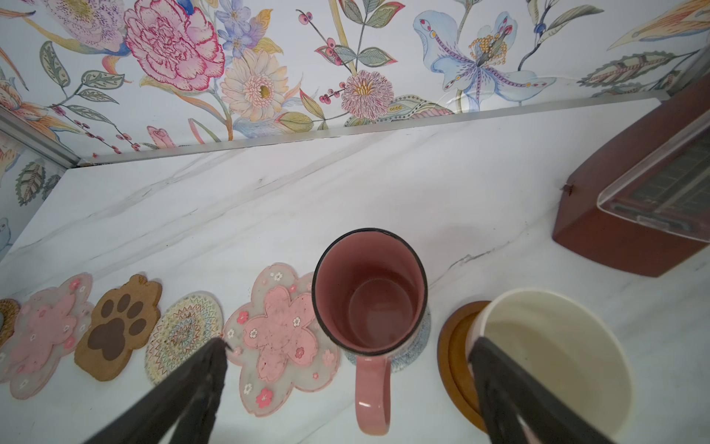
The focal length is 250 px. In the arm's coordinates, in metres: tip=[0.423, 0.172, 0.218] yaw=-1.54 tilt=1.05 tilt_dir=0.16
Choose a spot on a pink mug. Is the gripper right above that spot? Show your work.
Pink mug: pixel (378, 330)
Going straight down, the gripper lands at: (370, 363)
Gap right in the image ≈ -0.001 m
Gap up in the image ≈ 0.033 m
Image right, in the arm's axes = (cos(yaw), sin(yaw)) = (cos(-1.54), sin(-1.54)) = (0.031, -1.000)
Image up, in the arm's axes = (-sin(yaw), cos(yaw)) = (1.000, 0.031)
Move = gap right · image right + gap up · image up = -0.001 · (0.031, -1.000) + 0.033 · (1.000, 0.031) = (0.033, 0.002) m
Goal = tip + move = (0.423, 0.172) + (0.033, 0.002) = (0.456, 0.174) m
Length of the move = √(0.033² + 0.002²) = 0.033 m
Lined up (within 0.02 m)? 0.033 ≥ 0.02, so no
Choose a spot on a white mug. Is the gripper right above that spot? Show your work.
White mug: pixel (551, 335)
Going straight down, the gripper lands at: (370, 363)
Gap right in the image ≈ 0.140 m
Gap up in the image ≈ 0.017 m
Image right, in the arm's axes = (cos(yaw), sin(yaw)) = (cos(-1.54), sin(-1.54)) = (0.031, -1.000)
Image up, in the arm's axes = (-sin(yaw), cos(yaw)) = (1.000, 0.031)
Move = gap right · image right + gap up · image up = 0.140 · (0.031, -1.000) + 0.017 · (1.000, 0.031) = (0.021, -0.139) m
Goal = tip + move = (0.423, 0.172) + (0.021, -0.139) = (0.444, 0.033) m
Length of the move = √(0.021² + (-0.139)²) = 0.141 m
Lined up (within 0.02 m)? 0.141 ≥ 0.02, so no
